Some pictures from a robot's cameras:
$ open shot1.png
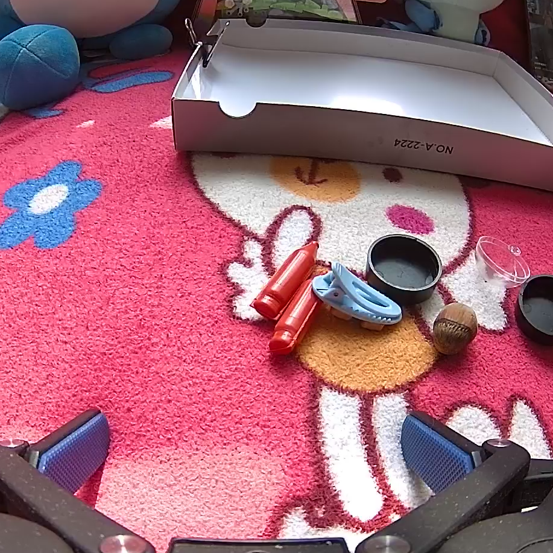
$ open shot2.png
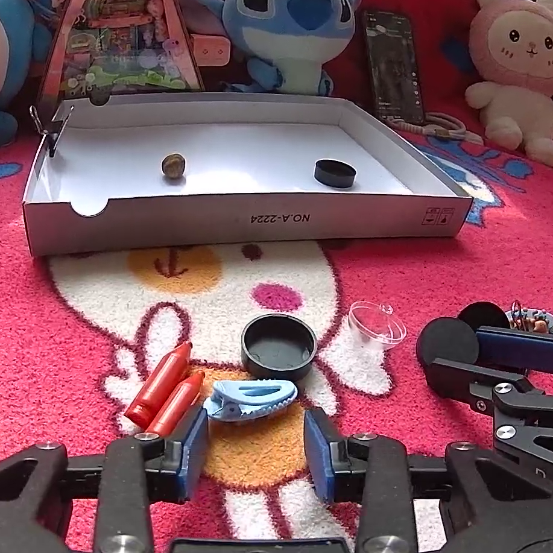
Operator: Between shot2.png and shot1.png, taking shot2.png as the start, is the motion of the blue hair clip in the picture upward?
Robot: Yes.
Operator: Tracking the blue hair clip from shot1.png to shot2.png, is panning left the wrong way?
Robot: No.
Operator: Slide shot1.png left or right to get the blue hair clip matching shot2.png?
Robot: Left.
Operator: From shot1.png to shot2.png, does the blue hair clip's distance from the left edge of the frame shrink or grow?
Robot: Shrink.
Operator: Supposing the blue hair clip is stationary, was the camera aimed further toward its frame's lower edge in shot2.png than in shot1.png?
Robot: No.
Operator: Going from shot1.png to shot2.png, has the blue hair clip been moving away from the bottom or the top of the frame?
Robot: The top.
